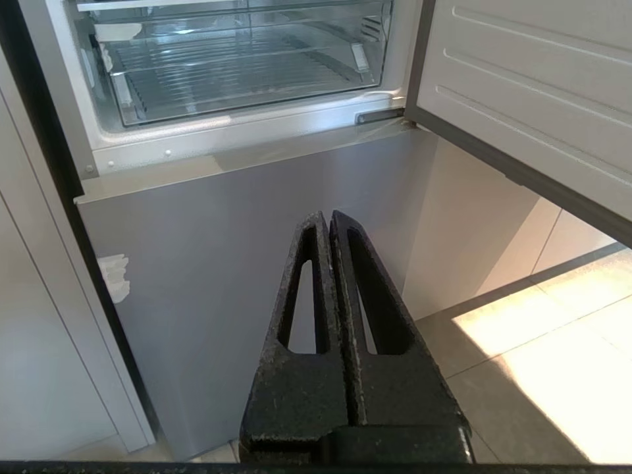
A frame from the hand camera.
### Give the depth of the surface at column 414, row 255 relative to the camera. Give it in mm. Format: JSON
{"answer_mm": 1057}

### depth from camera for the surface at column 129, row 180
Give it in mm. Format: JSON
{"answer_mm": 591}

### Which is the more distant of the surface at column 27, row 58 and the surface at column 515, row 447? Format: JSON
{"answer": "surface at column 515, row 447"}

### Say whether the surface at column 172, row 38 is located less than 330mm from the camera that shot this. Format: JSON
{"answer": false}

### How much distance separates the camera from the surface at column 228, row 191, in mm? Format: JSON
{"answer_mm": 636}

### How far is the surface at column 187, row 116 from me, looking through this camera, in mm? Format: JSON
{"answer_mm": 633}

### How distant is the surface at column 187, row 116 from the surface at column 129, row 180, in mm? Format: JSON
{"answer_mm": 131}

